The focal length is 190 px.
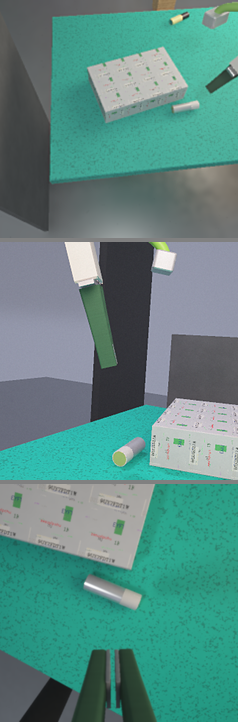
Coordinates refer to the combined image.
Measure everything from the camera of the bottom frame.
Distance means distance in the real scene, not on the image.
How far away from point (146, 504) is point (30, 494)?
0.11m

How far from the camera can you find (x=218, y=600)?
9.85 inches

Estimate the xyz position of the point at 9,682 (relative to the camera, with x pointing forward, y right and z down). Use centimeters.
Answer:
(109.5, -63.1, 45.9)

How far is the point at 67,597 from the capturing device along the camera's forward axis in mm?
256

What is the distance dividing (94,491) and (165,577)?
12.7 cm

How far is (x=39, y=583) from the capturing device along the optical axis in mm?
254

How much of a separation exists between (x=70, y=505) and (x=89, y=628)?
0.15 meters

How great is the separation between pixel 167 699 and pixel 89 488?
277mm

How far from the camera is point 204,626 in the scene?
256 mm

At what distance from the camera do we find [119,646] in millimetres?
264

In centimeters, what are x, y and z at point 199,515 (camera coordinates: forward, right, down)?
(23.5, 9.5, -10.4)

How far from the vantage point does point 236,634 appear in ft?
0.84

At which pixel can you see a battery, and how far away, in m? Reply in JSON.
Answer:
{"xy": [112, 592], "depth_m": 0.232}

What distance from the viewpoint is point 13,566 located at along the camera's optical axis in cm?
25.1

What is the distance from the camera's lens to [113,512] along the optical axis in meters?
0.18
